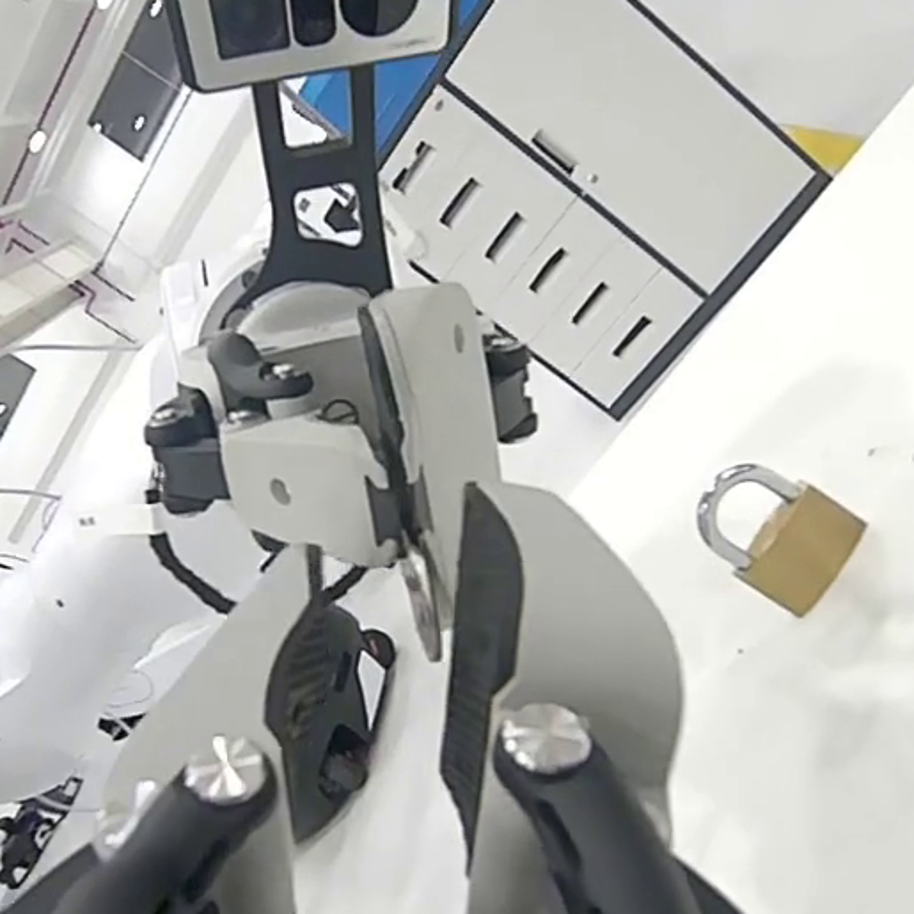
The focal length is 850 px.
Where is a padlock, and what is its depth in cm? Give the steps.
Pixel: (783, 538)
Endpoints: (741, 579), (804, 484)
Size in pixels = sqrt((804 - 741)^2 + (579 - 484)^2) = 114 px
Real size: about 4.2 cm
Distance from the camera = focal length * real size / size in pixels = 850 * 4.2 / 114 = 31.3 cm
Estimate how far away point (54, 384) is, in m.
5.852
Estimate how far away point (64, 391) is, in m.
5.859
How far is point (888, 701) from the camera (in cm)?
27.3
